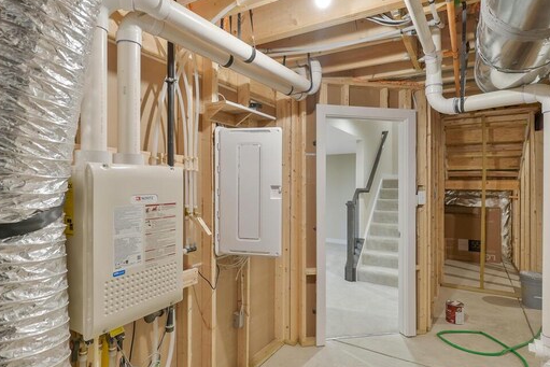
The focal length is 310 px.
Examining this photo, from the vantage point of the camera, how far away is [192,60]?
6.18 ft

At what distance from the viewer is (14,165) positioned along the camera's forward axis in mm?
737

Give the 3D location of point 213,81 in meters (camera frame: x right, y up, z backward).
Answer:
(-0.39, 0.64, -1.95)

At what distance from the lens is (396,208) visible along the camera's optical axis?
506cm

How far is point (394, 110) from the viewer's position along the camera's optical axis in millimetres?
3026

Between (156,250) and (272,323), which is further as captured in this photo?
(272,323)

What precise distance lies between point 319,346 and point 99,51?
2.76 metres

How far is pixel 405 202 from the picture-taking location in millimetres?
3046

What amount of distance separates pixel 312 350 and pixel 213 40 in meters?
2.55

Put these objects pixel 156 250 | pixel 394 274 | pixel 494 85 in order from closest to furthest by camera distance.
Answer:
pixel 156 250
pixel 494 85
pixel 394 274

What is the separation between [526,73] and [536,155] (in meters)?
3.67

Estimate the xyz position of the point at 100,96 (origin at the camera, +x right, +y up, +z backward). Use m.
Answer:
(-0.61, 0.30, -1.06)

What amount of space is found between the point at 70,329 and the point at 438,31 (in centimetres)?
267

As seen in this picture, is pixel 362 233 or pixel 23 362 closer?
pixel 23 362

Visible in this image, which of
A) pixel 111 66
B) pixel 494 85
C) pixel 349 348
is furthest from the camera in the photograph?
pixel 349 348

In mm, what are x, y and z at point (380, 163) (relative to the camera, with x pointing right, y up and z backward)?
(1929, 370, -5817)

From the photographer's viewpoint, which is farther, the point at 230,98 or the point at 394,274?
the point at 394,274

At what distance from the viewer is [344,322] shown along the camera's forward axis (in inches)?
128

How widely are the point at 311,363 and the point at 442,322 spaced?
5.56ft

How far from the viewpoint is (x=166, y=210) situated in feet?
3.98

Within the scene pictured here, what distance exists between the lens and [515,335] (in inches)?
121

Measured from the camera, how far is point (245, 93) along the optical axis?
2.30 meters

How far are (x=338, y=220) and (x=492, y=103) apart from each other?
229 inches
